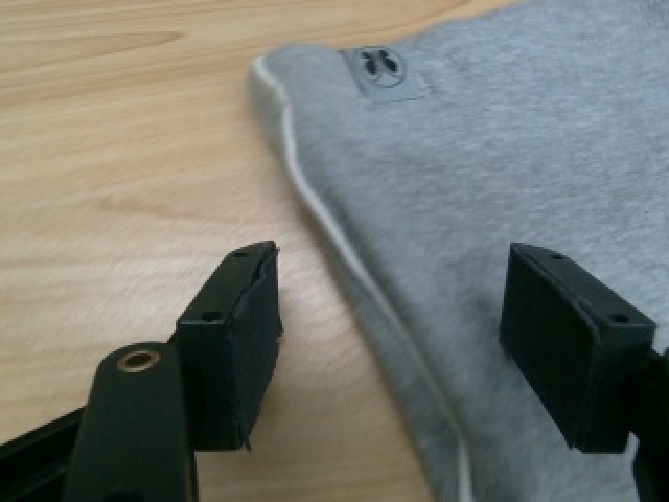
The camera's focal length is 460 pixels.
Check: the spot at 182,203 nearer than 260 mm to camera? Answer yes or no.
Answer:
yes
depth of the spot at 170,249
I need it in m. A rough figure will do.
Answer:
approx. 0.12 m
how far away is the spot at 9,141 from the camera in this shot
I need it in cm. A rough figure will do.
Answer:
approx. 13 cm
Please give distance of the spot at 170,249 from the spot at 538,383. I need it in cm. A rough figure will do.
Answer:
approx. 9 cm
